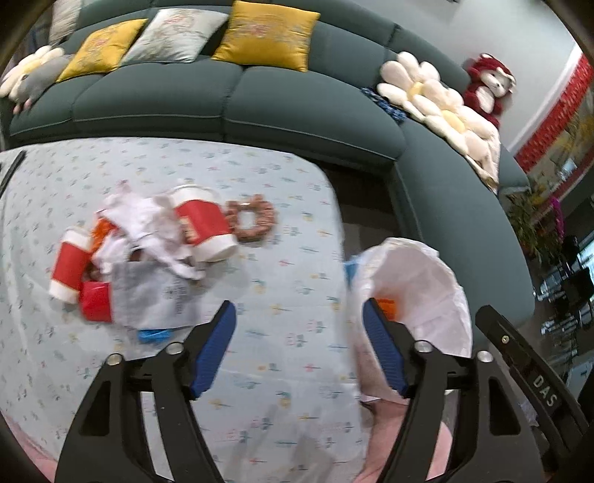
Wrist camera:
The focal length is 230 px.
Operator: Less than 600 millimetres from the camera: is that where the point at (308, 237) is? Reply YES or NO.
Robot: YES.
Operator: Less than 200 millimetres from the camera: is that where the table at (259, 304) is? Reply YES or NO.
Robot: NO.
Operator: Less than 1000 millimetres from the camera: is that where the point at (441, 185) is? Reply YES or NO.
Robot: YES.
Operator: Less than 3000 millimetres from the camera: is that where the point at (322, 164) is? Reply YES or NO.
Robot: YES.
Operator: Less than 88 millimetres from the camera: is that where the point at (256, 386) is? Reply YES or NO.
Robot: NO.
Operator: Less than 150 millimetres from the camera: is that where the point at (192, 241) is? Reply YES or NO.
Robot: NO.
